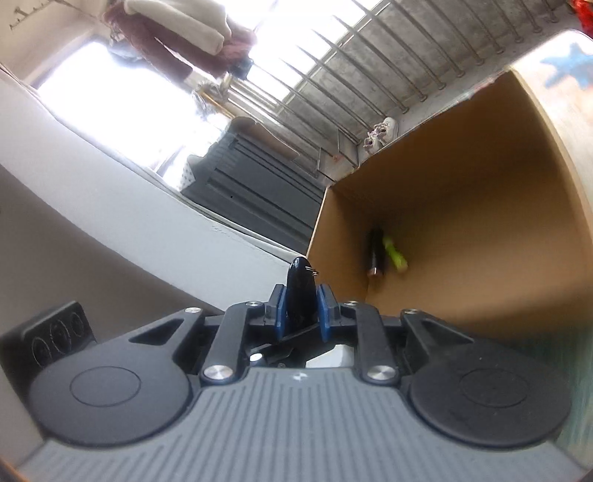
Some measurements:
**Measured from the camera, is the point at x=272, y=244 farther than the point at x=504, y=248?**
Yes.

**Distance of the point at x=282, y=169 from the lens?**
~124.9 centimetres.

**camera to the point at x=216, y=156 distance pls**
~107.9 centimetres.

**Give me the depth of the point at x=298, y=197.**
~127.4 centimetres.

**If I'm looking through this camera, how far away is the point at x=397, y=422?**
~4.5 centimetres.

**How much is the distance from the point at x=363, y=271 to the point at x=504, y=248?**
~20.3 centimetres.

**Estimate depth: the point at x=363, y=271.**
~38.1 centimetres.

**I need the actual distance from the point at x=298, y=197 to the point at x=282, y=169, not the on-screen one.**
~15.1 centimetres.

